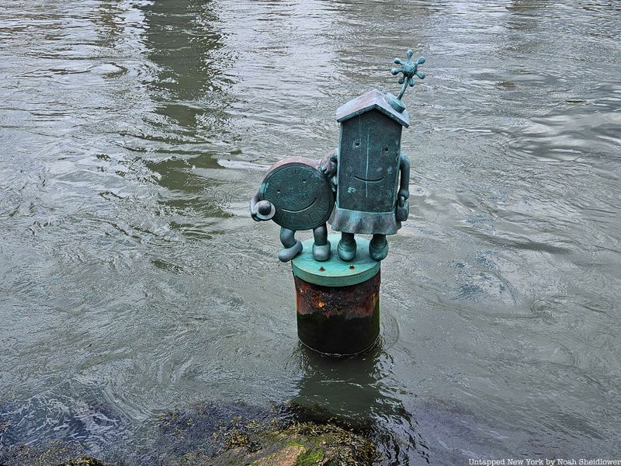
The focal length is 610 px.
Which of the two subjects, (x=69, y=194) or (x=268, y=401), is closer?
(x=268, y=401)

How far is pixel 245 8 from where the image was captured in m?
15.9

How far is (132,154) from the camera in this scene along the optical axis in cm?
705

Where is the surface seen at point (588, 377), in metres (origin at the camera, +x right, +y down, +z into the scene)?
(1.71, 0.89, 3.77)

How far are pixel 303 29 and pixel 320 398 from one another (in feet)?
36.3

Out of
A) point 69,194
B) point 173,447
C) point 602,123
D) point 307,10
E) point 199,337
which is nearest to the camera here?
point 173,447

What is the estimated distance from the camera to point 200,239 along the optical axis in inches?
211

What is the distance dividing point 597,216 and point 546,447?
3.00 metres

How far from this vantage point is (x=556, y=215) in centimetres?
564

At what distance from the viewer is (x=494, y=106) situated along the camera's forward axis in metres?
8.42

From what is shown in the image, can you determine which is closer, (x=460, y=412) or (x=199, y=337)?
(x=460, y=412)

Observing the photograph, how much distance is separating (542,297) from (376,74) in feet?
20.4

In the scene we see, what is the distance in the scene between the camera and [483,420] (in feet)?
11.3

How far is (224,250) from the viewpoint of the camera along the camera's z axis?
5.20 m

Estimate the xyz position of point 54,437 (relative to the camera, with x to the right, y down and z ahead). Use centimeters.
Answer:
(-140, 112, 336)

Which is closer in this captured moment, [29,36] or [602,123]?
[602,123]

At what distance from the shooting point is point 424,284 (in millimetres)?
4719

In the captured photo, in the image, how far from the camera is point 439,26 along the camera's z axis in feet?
43.6

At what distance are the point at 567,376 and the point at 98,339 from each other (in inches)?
120

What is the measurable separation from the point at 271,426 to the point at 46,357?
1.67 metres

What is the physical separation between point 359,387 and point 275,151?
12.9ft

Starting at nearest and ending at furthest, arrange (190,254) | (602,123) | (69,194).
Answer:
(190,254)
(69,194)
(602,123)

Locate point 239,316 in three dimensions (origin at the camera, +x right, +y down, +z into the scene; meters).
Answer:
(-0.51, 0.60, 4.39)
